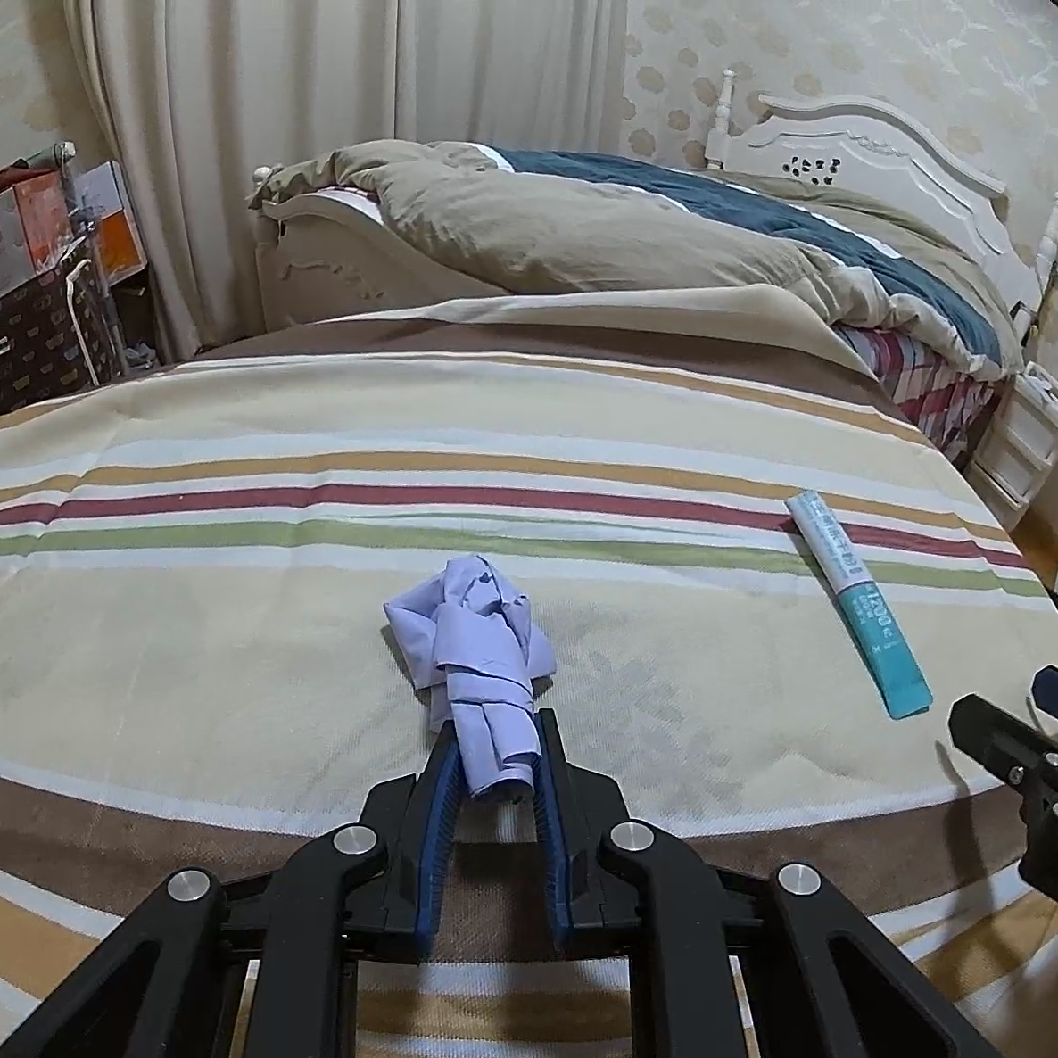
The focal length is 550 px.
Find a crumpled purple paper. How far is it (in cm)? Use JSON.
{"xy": [476, 643], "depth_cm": 12.3}
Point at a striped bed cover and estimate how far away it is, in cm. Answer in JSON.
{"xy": [133, 625], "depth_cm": 14.9}
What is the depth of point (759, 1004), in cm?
5.4
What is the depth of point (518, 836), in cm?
11.7
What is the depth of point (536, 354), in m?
0.27
